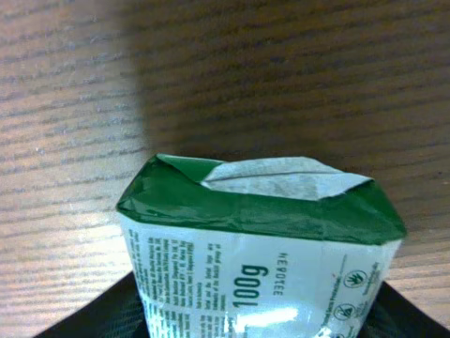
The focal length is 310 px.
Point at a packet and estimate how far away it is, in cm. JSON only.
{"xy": [264, 236], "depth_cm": 5.4}
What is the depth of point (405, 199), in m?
0.082
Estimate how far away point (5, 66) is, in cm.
6.8
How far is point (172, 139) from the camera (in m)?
0.076
